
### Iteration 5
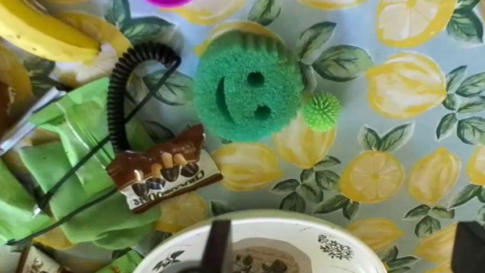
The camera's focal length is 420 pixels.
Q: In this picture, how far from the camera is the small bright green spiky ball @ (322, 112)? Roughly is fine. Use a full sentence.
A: From the viewpoint of this photo, the small bright green spiky ball @ (322, 112) is 39 centimeters away.

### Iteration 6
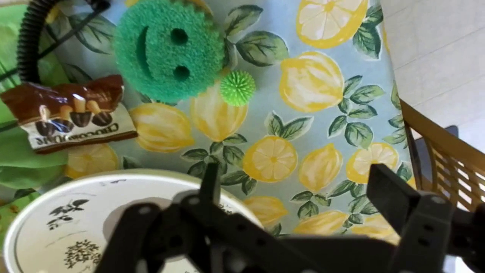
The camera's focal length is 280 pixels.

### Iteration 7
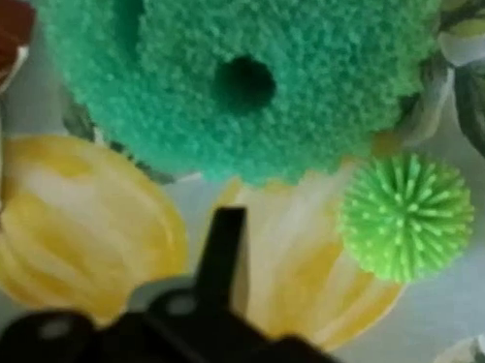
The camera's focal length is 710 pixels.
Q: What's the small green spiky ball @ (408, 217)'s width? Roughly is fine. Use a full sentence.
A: To fit around the small green spiky ball @ (408, 217), the fingers should spread 4 centimeters.

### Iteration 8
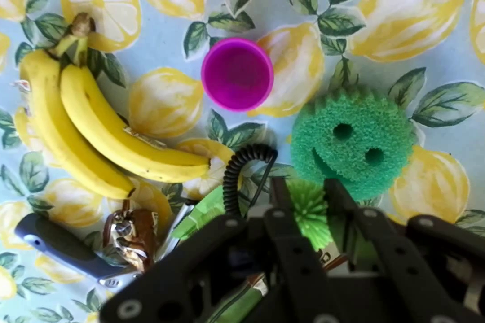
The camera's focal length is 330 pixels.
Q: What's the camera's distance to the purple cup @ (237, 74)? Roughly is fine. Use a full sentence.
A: The camera sees the purple cup @ (237, 74) at a depth of 29 centimeters.
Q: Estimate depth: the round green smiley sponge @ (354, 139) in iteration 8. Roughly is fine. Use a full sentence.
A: Relative to the camera, the round green smiley sponge @ (354, 139) in iteration 8 sits at a depth of 27 centimeters.
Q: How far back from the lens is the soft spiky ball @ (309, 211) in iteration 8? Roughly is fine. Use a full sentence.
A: The range from the camera to the soft spiky ball @ (309, 211) in iteration 8 is 16 centimeters.
